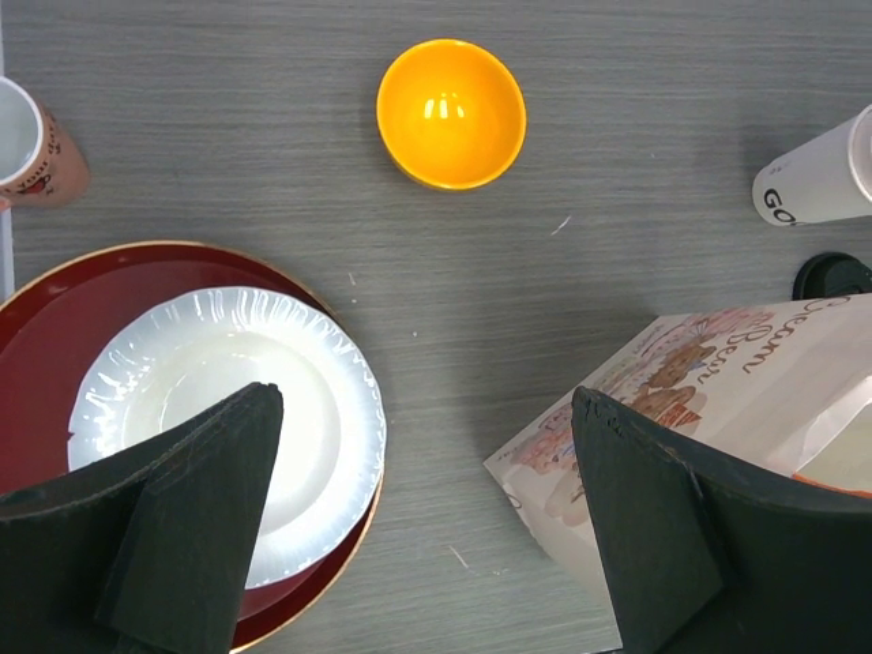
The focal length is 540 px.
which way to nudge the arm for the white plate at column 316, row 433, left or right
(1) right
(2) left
2
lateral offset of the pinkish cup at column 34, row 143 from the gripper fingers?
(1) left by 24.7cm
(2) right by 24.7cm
1
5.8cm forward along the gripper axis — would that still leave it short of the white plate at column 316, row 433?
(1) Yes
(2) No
1
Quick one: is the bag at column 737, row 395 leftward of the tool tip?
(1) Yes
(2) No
2
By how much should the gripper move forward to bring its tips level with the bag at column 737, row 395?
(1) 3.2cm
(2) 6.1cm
2
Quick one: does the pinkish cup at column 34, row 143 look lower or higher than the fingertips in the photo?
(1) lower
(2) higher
2
